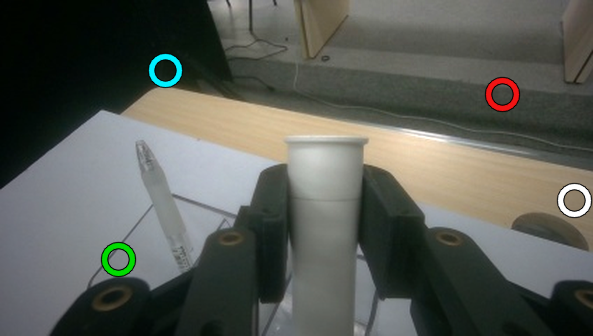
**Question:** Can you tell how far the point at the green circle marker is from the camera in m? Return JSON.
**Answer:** {"value_m": 0.273}

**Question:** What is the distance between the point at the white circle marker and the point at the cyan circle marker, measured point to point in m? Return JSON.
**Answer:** {"value_m": 1.384}

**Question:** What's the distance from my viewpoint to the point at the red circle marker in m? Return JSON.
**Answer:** {"value_m": 1.313}

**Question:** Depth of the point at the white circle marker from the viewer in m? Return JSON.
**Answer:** {"value_m": 0.256}

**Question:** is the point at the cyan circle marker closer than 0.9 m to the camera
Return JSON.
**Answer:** {"value": false}

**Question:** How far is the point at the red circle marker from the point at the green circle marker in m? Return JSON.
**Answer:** {"value_m": 1.538}

